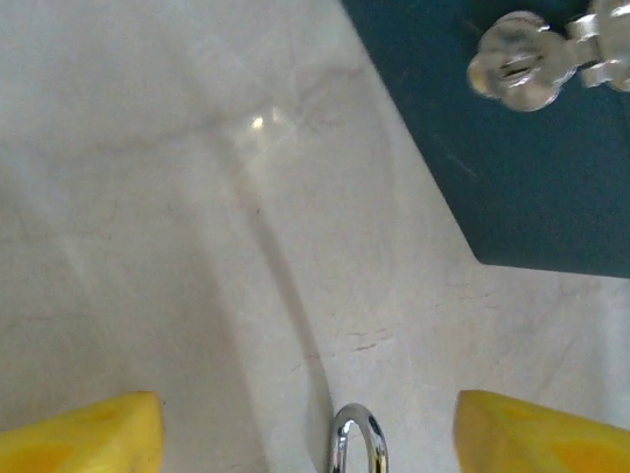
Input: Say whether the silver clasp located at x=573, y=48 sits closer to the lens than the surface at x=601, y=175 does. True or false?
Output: True.
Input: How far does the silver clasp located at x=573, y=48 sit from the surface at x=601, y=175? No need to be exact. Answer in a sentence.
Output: The direct distance between the surface at x=601, y=175 and the silver clasp located at x=573, y=48 works out to 4 cm.
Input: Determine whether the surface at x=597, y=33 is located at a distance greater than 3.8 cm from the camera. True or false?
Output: True.
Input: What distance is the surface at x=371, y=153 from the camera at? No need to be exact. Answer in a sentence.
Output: The estimated depth of the surface at x=371, y=153 from the camera is 14 cm.
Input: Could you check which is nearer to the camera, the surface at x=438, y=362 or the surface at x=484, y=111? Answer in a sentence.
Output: Between the surface at x=438, y=362 and the surface at x=484, y=111, the one that comes first in depth is the surface at x=484, y=111.
